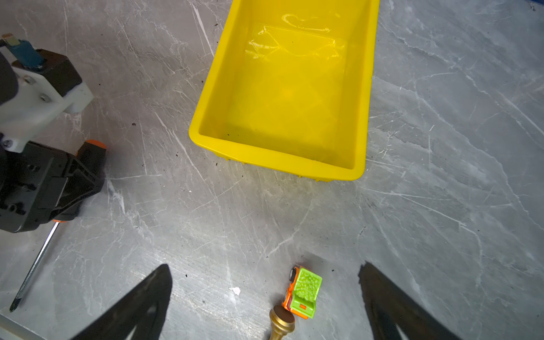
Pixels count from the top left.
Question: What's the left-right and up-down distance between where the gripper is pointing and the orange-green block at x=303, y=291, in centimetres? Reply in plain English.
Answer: Getting the TCP in line with the orange-green block at x=303, y=291 takes 3.7 centimeters right and 11.4 centimeters down.

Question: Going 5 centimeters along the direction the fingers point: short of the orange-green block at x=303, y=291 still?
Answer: Yep.

